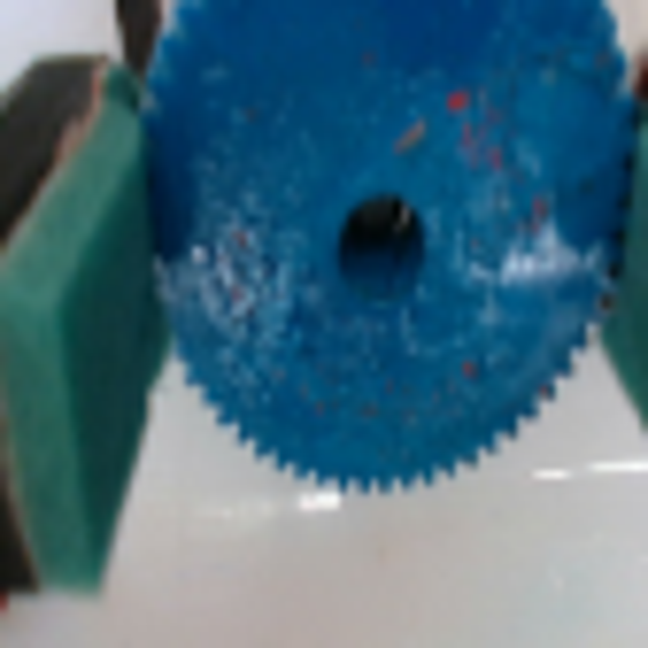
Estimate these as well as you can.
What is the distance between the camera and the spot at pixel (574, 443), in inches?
approx. 13 inches
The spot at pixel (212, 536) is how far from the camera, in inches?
approx. 13 inches
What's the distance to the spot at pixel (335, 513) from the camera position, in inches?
approx. 13 inches
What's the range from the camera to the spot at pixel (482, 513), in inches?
approx. 13 inches
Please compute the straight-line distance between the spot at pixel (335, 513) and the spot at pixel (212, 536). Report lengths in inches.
approx. 3 inches
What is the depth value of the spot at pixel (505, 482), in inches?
approx. 13 inches
